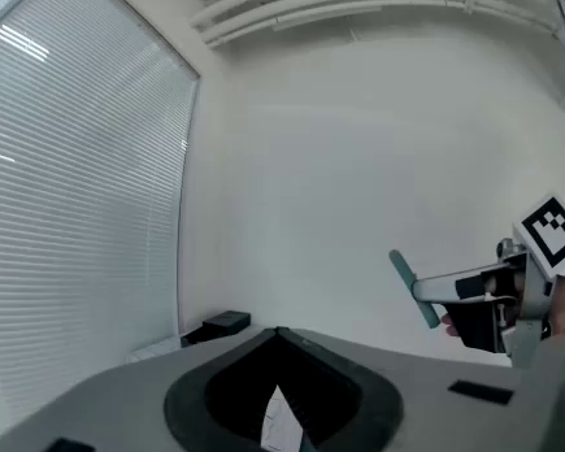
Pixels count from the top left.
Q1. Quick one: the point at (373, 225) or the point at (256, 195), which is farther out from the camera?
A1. point at (256, 195)

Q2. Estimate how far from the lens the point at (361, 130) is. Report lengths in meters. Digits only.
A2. 1.014

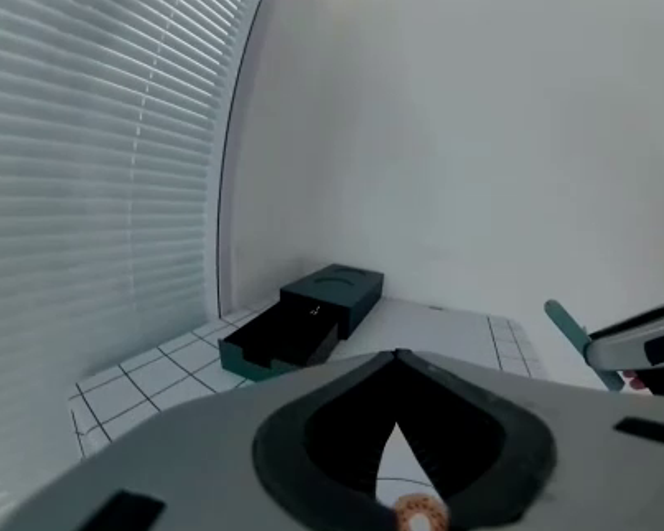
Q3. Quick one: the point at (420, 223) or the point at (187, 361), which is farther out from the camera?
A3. point at (420, 223)

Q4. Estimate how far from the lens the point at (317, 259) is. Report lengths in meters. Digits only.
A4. 0.704

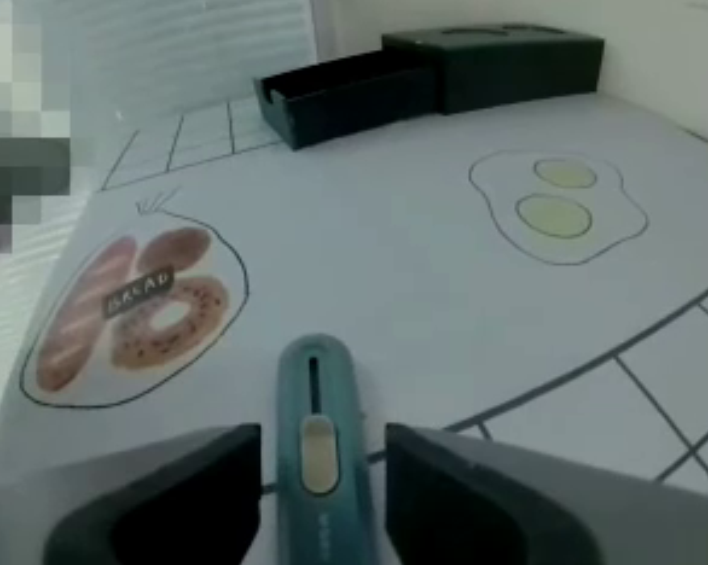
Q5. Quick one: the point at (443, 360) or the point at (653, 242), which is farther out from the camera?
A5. point at (653, 242)

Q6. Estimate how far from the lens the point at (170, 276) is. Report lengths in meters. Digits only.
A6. 0.200

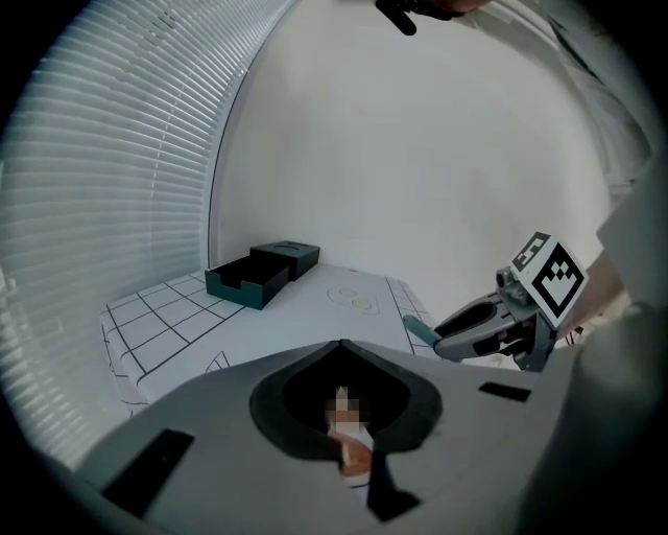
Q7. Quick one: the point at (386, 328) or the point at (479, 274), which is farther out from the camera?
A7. point at (479, 274)

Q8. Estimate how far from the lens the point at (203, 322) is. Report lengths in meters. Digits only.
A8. 0.187

